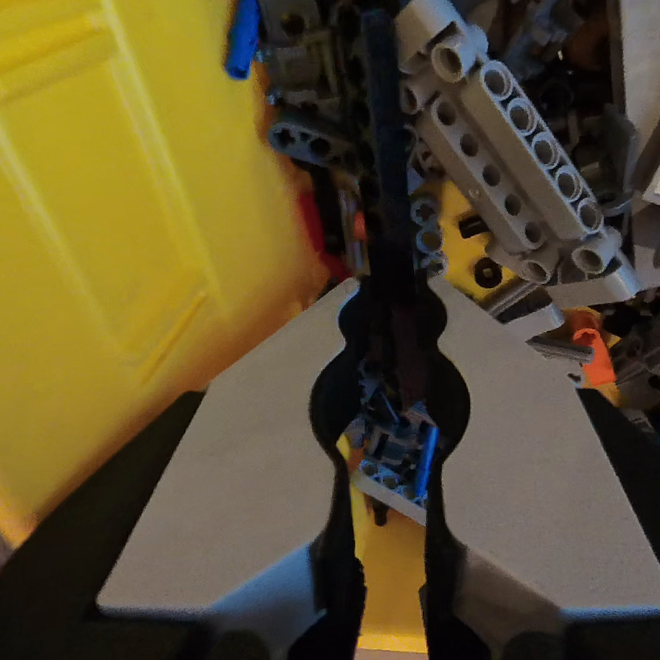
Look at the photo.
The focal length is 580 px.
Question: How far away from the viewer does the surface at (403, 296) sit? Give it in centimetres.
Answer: 13.2

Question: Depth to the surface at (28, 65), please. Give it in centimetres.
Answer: 7.9

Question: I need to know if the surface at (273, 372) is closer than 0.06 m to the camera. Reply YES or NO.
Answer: NO

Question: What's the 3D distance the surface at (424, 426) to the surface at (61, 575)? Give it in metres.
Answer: 0.129

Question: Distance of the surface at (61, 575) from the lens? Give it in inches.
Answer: 2.8

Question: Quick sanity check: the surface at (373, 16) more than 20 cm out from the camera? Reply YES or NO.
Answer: NO

